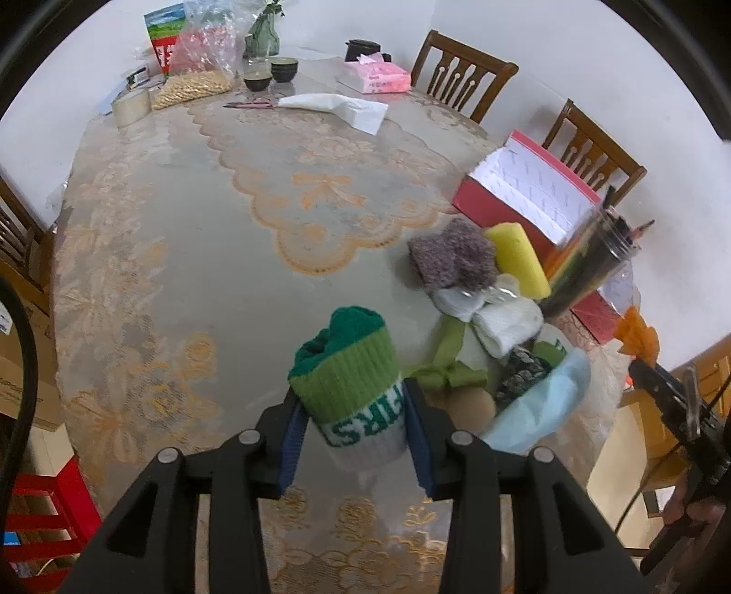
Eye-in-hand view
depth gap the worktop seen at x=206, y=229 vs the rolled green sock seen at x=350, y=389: 14.2 cm
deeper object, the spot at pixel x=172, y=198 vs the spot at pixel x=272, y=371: The spot at pixel x=172, y=198
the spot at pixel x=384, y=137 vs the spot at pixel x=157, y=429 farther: The spot at pixel x=384, y=137
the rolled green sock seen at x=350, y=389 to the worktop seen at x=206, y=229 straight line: 22.7 cm
